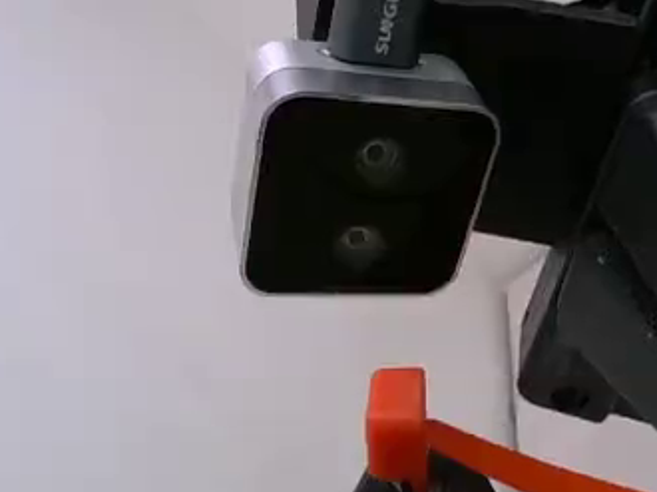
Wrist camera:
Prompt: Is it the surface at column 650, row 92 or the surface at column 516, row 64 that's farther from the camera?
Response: surface at column 516, row 64

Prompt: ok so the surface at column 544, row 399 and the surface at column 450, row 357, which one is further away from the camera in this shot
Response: surface at column 450, row 357

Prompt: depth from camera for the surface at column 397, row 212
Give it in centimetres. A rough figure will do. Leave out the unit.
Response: 14

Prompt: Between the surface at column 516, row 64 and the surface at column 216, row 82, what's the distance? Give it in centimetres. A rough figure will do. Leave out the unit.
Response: 78

